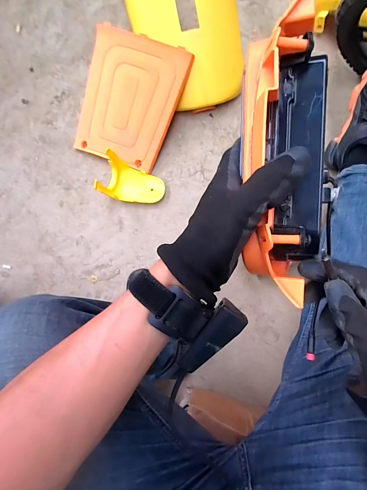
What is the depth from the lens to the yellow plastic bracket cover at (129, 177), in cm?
73.6
